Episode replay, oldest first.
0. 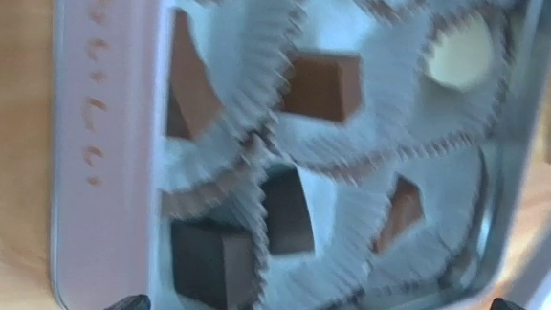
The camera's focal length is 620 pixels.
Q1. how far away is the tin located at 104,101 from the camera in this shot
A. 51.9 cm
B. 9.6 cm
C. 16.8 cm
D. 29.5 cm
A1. C

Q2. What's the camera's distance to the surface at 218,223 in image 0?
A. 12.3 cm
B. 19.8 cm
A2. B

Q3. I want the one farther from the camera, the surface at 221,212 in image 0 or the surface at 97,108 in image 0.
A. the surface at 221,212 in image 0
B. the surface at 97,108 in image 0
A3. A

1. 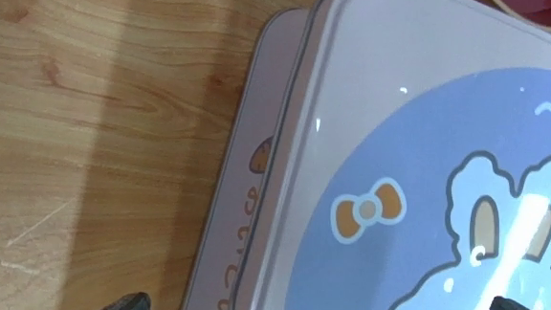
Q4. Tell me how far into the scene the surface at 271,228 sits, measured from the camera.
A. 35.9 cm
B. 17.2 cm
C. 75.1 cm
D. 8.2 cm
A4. B

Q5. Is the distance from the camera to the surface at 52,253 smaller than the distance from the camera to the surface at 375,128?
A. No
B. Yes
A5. A

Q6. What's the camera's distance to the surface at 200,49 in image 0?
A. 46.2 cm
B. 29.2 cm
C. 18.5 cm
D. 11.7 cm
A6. C

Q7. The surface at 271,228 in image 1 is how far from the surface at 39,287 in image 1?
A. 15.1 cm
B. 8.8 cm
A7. B

